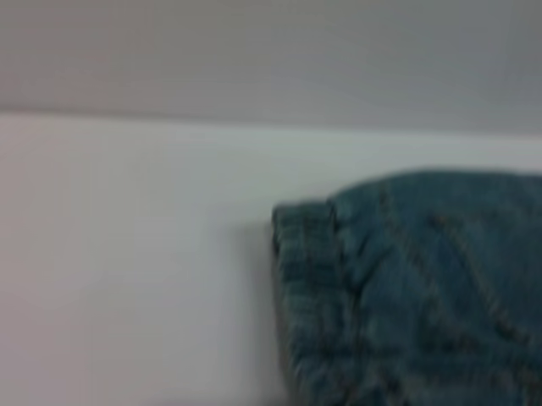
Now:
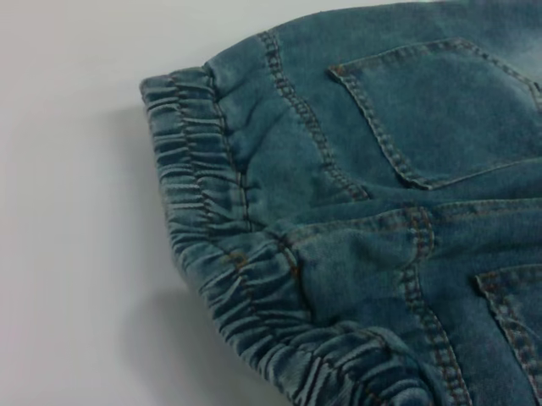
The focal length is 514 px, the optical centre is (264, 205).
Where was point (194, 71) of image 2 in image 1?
[319, 205]
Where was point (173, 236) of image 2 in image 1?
[292, 347]
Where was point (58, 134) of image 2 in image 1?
[195, 241]
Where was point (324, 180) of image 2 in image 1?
[429, 318]
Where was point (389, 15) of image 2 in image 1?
[486, 179]
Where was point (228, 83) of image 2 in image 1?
[346, 218]
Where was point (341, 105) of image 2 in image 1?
[444, 251]
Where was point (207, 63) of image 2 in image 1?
[329, 199]
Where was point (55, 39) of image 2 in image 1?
[198, 161]
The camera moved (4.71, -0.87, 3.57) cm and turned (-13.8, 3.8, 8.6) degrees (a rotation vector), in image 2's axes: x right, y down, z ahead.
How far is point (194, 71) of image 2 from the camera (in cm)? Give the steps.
In image 1: (319, 205)
Lens distortion: small
Without the rotation = (319, 205) rotated by (13.8, -3.8, -8.6) degrees = (276, 74)
Disparity in x = 276 − 194 = 82 px
Pixels from centre = 276 − 264 = 12 px
Depth = (focal length × move right − pixels from centre × move ahead) / disparity = (514 × 4.71 − 12 × 3.57) / 82 = (2420.94 − 42.84) / 82 = 2378.1 / 82 = 29.0 cm
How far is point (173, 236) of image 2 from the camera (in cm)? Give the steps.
In image 1: (292, 347)
Lens distortion: small
Without the rotation = (292, 347) rotated by (13.8, -3.8, -8.6) degrees = (269, 217)
Disparity in x = 269 − 173 = 96 px
Pixels from centre = 269 − 264 = 5 px
Depth = (focal length × move right − pixels from centre × move ahead) / disparity = (514 × 4.71 − 5 × 3.57) / 96 = (2420.94 − 17.85) / 96 = 2403.09 / 96 = 25.0 cm
